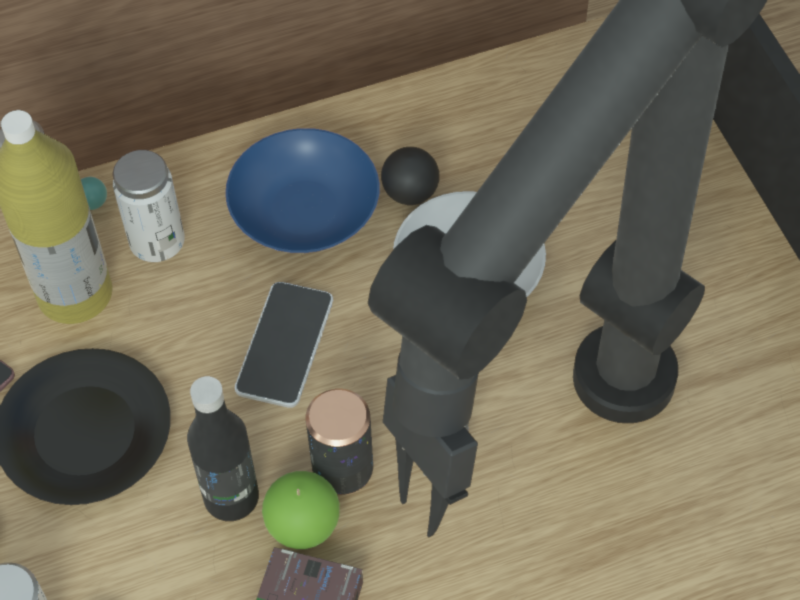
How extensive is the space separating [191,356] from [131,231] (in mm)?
160

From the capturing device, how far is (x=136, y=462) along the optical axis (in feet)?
5.612

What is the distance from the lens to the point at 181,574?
165.4cm

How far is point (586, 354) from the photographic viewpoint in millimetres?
1749

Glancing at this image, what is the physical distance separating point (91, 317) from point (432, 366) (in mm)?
663

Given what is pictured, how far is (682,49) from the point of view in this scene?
3.932 ft

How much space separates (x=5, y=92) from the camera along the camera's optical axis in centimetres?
204.2

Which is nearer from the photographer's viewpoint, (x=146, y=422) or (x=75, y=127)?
(x=146, y=422)

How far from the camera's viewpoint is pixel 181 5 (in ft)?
6.656

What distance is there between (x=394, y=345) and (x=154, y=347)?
272 millimetres

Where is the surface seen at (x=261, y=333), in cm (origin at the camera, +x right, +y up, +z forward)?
(-15.7, -3.8, 180.0)

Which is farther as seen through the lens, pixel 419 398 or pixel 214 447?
pixel 214 447

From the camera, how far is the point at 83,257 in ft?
5.686

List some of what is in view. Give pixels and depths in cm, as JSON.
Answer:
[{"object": "can", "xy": [340, 439], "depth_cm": 159.9}, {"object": "ball", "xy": [94, 192], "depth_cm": 187.6}]

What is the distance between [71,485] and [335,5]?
779 millimetres

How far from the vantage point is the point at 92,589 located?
64.81 inches

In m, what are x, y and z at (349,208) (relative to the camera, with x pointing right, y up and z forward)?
(-0.060, 0.109, 1.893)

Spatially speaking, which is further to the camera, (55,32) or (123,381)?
(55,32)
